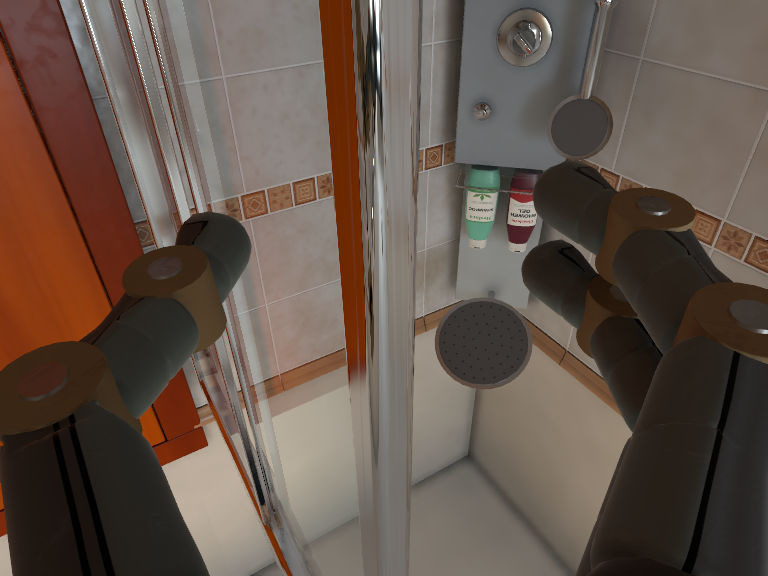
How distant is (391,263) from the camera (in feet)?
0.603

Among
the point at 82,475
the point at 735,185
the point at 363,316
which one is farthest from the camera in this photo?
the point at 735,185

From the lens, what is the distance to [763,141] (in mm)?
772

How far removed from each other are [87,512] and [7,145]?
2.795 ft

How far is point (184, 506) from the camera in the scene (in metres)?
1.303

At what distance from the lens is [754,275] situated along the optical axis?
0.844m

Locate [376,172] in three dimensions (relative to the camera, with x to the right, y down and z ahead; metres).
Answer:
(-0.002, -0.035, 0.162)

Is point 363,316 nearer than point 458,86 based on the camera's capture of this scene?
Yes

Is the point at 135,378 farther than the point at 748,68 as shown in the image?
No

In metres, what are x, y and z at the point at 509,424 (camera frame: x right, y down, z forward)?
(0.381, 0.414, 1.627)

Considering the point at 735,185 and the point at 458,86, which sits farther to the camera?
the point at 458,86

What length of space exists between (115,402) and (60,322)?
3.130 ft

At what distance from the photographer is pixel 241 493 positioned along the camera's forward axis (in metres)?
1.389

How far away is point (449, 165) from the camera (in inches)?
46.44

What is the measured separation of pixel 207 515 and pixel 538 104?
1.233 meters

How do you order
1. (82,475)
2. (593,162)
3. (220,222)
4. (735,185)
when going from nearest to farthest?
(82,475)
(220,222)
(735,185)
(593,162)

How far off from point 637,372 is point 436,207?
1.152 meters

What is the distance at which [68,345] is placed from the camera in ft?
0.273

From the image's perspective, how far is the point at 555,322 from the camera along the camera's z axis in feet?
4.231

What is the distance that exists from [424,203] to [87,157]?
667 millimetres

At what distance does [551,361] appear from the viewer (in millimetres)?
1356

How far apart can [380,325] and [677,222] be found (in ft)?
0.406

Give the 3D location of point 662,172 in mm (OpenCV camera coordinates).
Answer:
(480, -199, 924)
